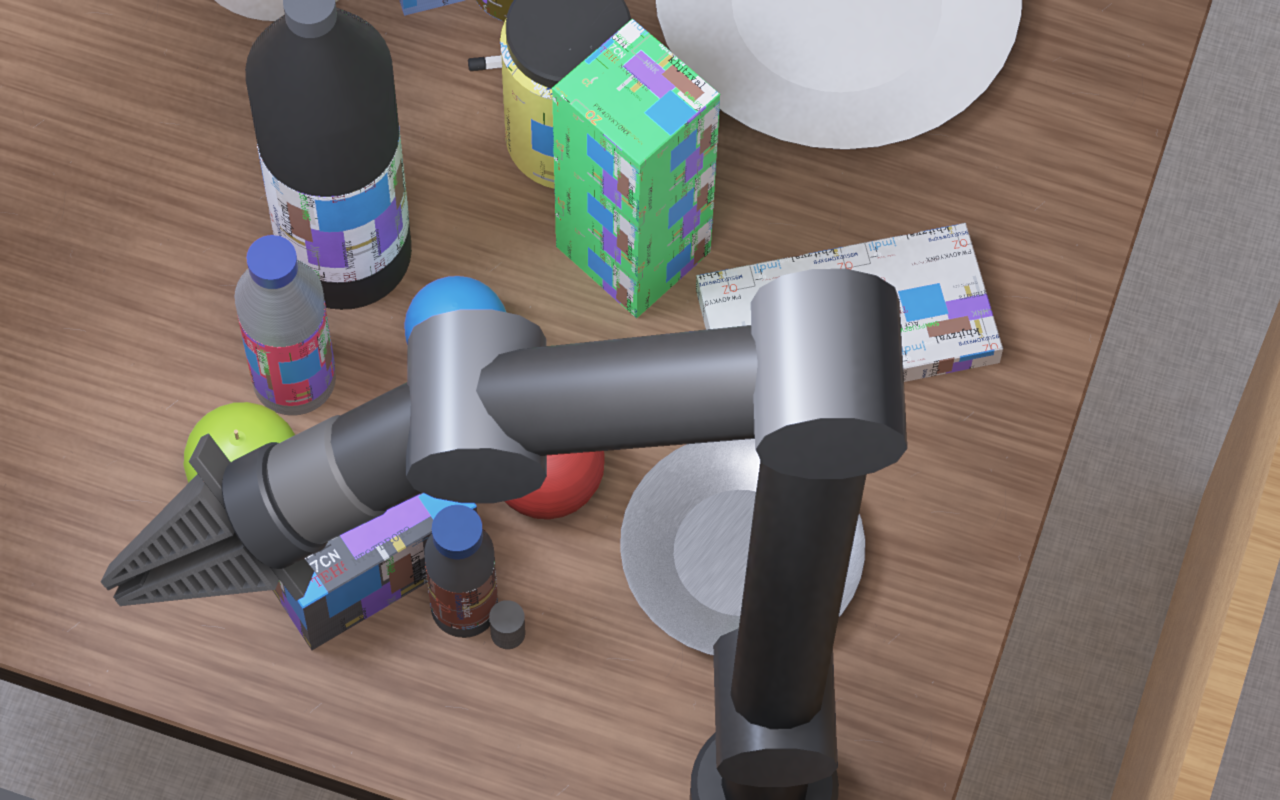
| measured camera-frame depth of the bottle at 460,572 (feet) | 6.9 |
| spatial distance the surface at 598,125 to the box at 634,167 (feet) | 0.1 |
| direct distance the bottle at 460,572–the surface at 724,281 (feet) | 1.0 |
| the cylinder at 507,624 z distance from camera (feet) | 7.1 |
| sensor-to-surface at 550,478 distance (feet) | 7.1 |
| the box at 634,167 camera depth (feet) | 6.9 |
